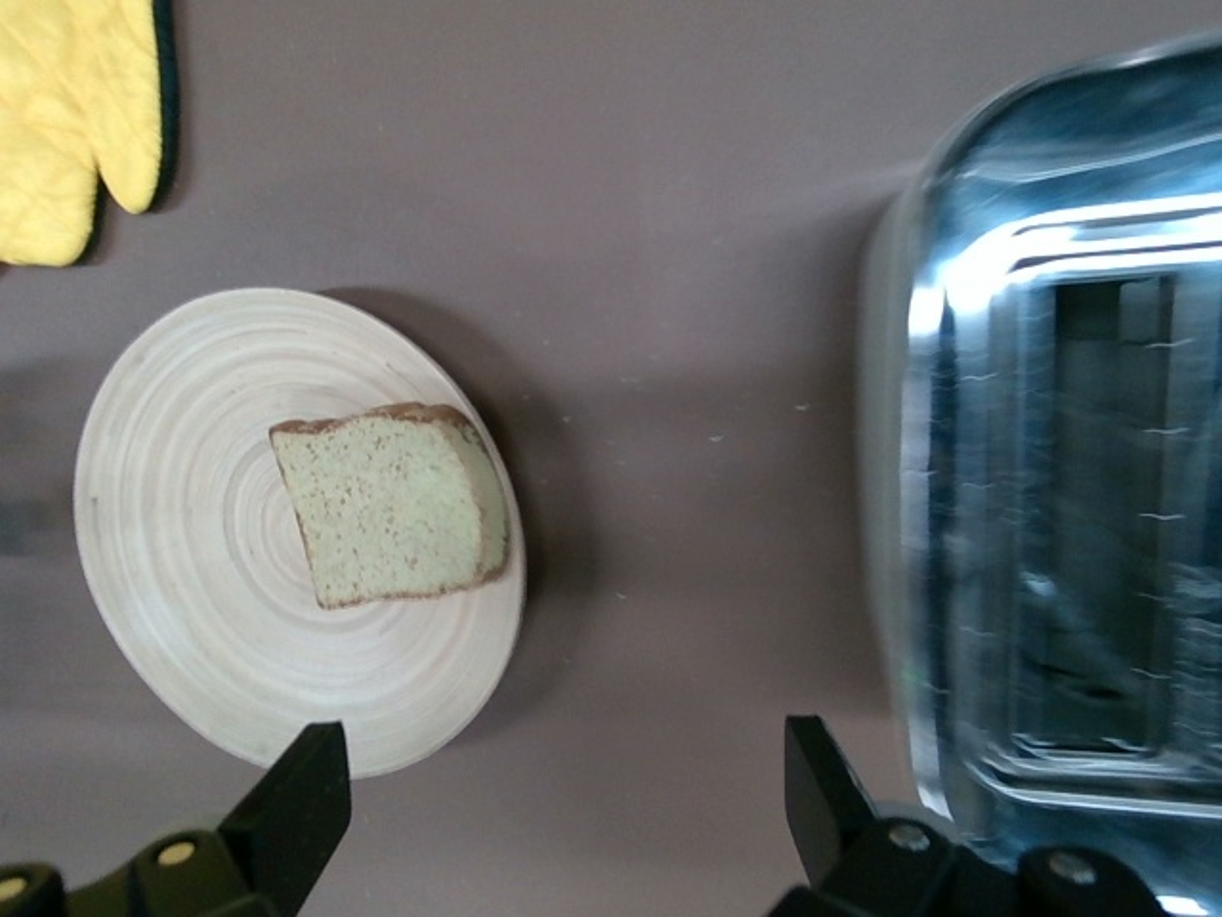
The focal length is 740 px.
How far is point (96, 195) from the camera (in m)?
0.465
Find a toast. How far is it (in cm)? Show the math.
Location: (392, 509)
Opposite edges: (378, 407), (408, 599)
Span in the image = √((408 - 378)² + (599 - 407)²) = 194 px
True span ≈ 11.8 cm
Distance = focal length · true span / span in the image = 740 · 11.8 / 194 = 45.0 cm
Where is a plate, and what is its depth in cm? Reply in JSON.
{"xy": [191, 572], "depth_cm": 47.9}
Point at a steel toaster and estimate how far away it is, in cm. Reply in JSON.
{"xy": [1070, 535], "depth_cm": 21.6}
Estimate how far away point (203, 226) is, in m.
0.454
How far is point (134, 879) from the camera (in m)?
0.098
